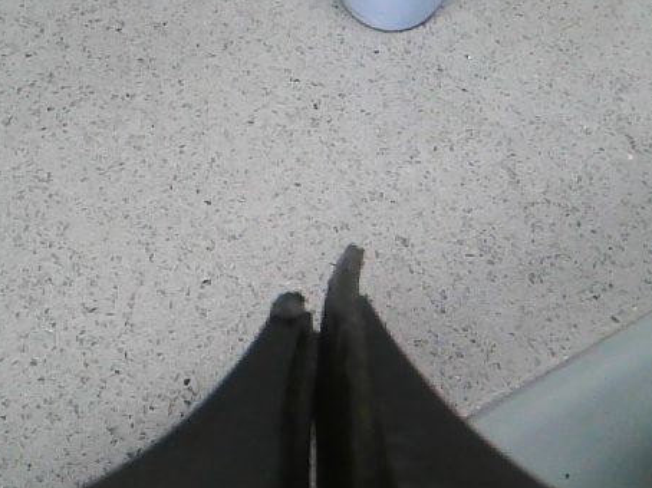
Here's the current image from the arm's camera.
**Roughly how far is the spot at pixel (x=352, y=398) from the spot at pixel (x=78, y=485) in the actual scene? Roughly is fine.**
217 mm

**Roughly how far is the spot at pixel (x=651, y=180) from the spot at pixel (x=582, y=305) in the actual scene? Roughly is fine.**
78 mm

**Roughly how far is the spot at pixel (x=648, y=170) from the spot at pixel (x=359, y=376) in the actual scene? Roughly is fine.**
300 mm

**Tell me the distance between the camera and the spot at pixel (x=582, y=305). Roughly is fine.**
314 mm

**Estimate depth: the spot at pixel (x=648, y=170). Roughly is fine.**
343 mm

